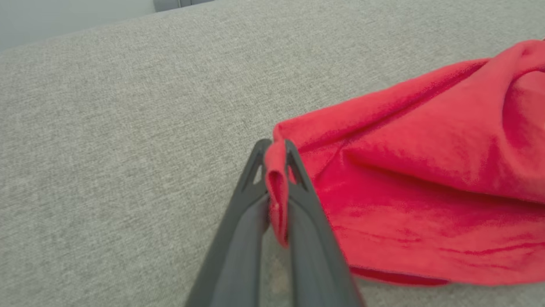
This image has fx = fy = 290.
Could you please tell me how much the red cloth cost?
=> I'm sorry, but I can't tell the cloth's price from a photo.
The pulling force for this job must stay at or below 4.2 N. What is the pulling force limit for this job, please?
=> 4.2 N
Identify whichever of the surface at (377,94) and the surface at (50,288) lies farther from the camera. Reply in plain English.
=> Between the surface at (50,288) and the surface at (377,94), the one that lies farther from the camera is the surface at (377,94).
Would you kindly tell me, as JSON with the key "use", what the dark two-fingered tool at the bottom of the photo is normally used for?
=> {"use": "gripping and holding objects"}
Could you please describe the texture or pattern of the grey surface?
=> Fine, speckled grey texture
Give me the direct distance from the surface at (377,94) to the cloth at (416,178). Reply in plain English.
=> The distance from the surface at (377,94) to the cloth at (416,178) is 4.5 centimeters.
